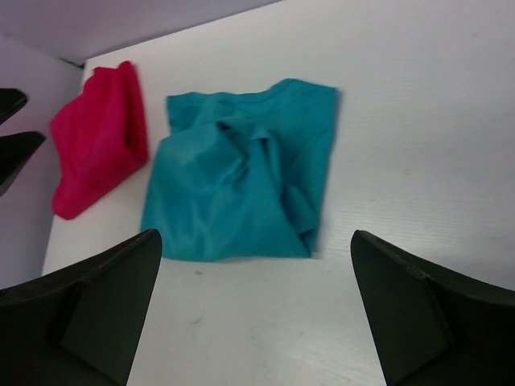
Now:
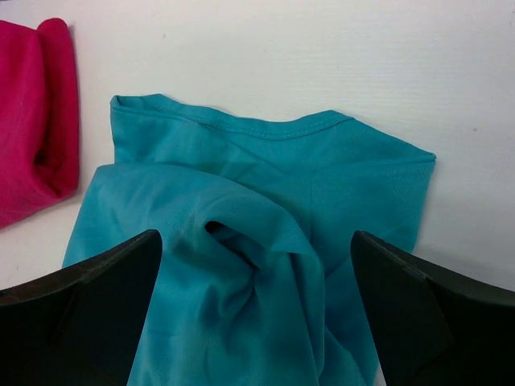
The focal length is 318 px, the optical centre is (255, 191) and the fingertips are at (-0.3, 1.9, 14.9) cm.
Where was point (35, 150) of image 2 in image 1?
[123, 137]
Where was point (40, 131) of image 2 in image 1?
[125, 126]
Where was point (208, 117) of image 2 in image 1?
[222, 97]
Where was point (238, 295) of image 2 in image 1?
[239, 168]
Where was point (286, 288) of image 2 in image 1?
[259, 157]
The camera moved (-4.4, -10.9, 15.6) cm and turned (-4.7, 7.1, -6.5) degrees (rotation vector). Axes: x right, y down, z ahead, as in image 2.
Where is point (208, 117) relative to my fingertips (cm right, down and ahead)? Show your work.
Same point in image 1: (222, 97)
Lens distortion: small
With the camera's turn undone = (222, 97) rotated by (4.7, -7.1, 6.5) degrees = (193, 60)
Shift in y = 60 - 117 = -57 px
Pixels from centre = 60 - 191 = -131 px
Depth = (focal length · move down - pixels from centre · move ahead) / shift = (318 · (-10.9) - (-131) · 15.6) / (-57) = (-3466.2 - (-2043.6)) / (-57) = -1422.6 / (-57) = 25.0 cm
Right of the camera = (x - centre x) · depth / focal length = (208 - 255) · 25.0 / 318 = -3.7 cm
Down from the camera = (y - centre y) · depth / focal length = (117 - 191) · 25.0 / 318 = -5.8 cm
Offset = (right, down, depth) - fingertips = (-3.7, -5.8, 25.0) - (-0.3, 1.9, 14.9) = (-3.4, -7.7, 10.1) cm
Would closing now pinch that exact spot? no
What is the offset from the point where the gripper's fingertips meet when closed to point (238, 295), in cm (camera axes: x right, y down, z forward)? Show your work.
Same point in image 1: (239, 168)
Lens distortion: small
With the camera's turn undone = (239, 168) rotated by (4.7, -7.1, 6.5) degrees = (203, 137)
Shift in y = 137 - 295 = -158 px
Pixels from centre = 137 - 191 = -54 px
Depth = (focal length · move down - pixels from centre · move ahead) / shift = (318 · (-10.9) - (-54) · 15.6) / (-158) = (-3466.2 - (-842.4)) / (-158) = -2623.8 / (-158) = 16.6 cm
Right of the camera = (x - centre x) · depth / focal length = (238 - 255) · 16.6 / 318 = -0.9 cm
Down from the camera = (y - centre y) · depth / focal length = (295 - 191) · 16.6 / 318 = 5.4 cm
Offset = (right, down, depth) - fingertips = (-0.9, 5.4, 16.6) - (-0.3, 1.9, 14.9) = (-0.6, 3.5, 1.7) cm
Would closing now pinch that exact spot? no
